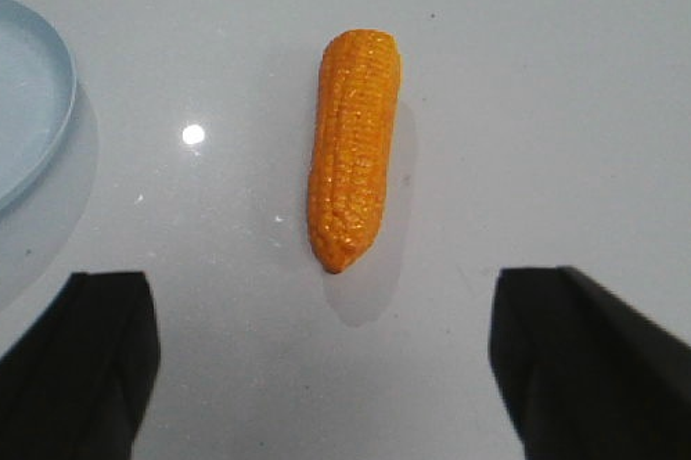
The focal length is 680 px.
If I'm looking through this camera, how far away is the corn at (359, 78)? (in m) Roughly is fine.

Around 0.35 m

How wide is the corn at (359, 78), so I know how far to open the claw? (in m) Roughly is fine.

Around 0.04 m

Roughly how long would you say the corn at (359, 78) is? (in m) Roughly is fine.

Around 0.13 m

